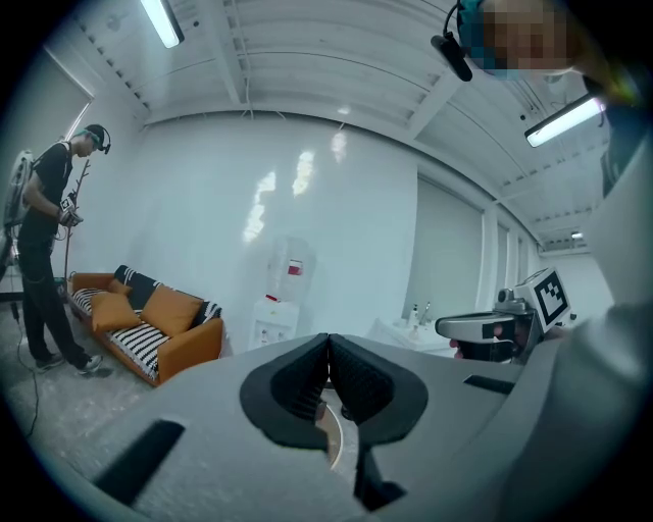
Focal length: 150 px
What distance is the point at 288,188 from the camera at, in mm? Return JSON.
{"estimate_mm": 1298}
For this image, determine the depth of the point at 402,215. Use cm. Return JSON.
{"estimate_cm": 141.0}
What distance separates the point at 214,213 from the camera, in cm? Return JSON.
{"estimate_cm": 121.3}
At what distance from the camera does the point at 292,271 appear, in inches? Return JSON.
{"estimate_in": 39.9}
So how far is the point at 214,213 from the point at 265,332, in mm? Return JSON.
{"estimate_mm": 1150}
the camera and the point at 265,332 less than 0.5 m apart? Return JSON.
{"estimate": false}
